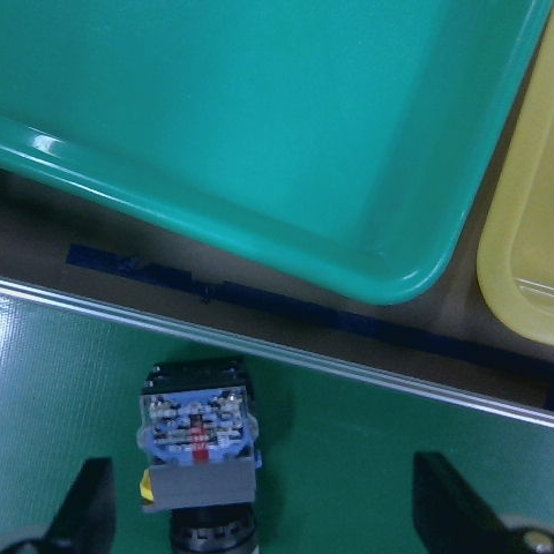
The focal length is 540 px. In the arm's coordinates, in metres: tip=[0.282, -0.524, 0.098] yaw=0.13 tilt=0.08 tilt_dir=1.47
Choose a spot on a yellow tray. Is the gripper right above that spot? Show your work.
Yellow tray: pixel (532, 256)
Going straight down, the gripper lands at: (256, 454)
Gap right in the picture ≈ 0.138 m
Gap up in the picture ≈ 0.061 m
Picture right, in the arm's axes = (cos(yaw), sin(yaw)) = (cos(0.13), sin(0.13)) = (0.992, 0.130)
Picture up, in the arm's axes = (-sin(yaw), cos(yaw)) = (-0.130, 0.992)
Move = gap right × picture right + gap up × picture up = 0.138 × (0.992, 0.130) + 0.061 × (-0.130, 0.992) = (0.129, 0.078) m
Goal = tip + move = (0.282, -0.524) + (0.129, 0.078) = (0.411, -0.446) m
Length of the move = √(0.129² + 0.078²) = 0.151 m
Lined up (within 0.02 m)? 0.151 ≥ 0.02, so no
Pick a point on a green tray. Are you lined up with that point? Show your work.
Green tray: pixel (314, 139)
Going straight down, the gripper lands at: (256, 454)
Gap right in the picture ≈ 0.035 m
Gap up in the picture ≈ 0.116 m
Picture right, in the arm's axes = (cos(yaw), sin(yaw)) = (cos(0.13), sin(0.13)) = (0.992, 0.130)
Picture up, in the arm's axes = (-sin(yaw), cos(yaw)) = (-0.130, 0.992)
Move = gap right × picture right + gap up × picture up = 0.035 × (0.992, 0.130) + 0.116 × (-0.130, 0.992) = (0.020, 0.120) m
Goal = tip + move = (0.282, -0.524) + (0.020, 0.120) = (0.302, -0.404) m
Length of the move = √(0.020² + 0.120²) = 0.122 m
Lined up (within 0.02 m)? 0.122 ≥ 0.02, so no
